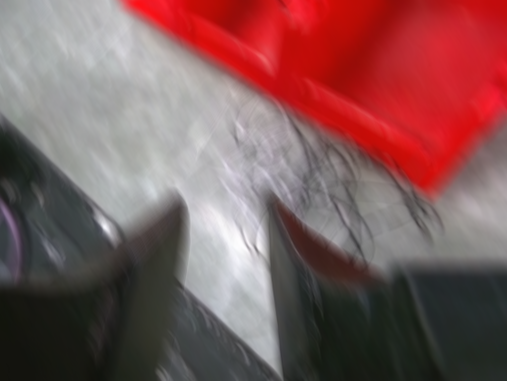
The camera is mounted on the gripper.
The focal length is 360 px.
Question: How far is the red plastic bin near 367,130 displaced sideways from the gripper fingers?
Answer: Right 88 millimeters

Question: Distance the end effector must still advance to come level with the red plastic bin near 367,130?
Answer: Approx. 80 millimeters

